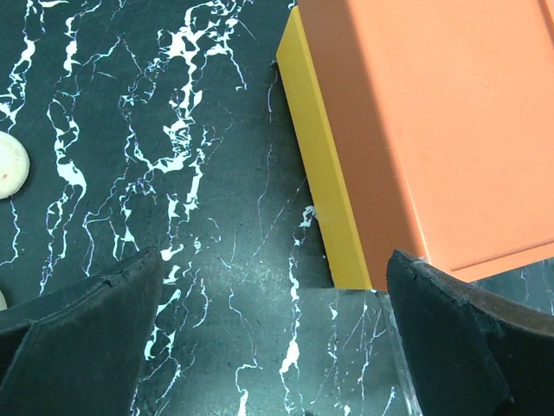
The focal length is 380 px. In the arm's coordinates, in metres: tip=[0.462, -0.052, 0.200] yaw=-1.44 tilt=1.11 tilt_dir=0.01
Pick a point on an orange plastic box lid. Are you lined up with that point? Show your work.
Orange plastic box lid: pixel (484, 179)
Going straight down, the gripper lands at: (228, 277)
Error right in the image ≈ 0.136 m
Error up in the image ≈ 0.052 m
Image right, in the arm's axes = (cos(yaw), sin(yaw)) = (cos(-1.44), sin(-1.44)) = (0.130, -0.991)
Image up, in the arm's axes = (-sin(yaw), cos(yaw)) = (0.991, 0.130)
Move = error right · image right + error up · image up = 0.136 · (0.130, -0.991) + 0.052 · (0.991, 0.130) = (0.069, -0.128) m
Goal = tip + move = (0.462, -0.052) + (0.069, -0.128) = (0.531, -0.180) m
Distance to move = √(0.069² + (-0.128)²) = 0.145 m
Lined up (within 0.02 m)? 0.145 ≥ 0.02, so no
